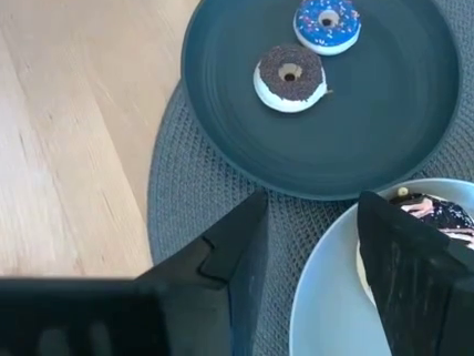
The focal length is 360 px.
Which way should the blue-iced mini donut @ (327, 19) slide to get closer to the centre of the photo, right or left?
left
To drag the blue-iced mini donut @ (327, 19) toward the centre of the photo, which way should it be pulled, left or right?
left
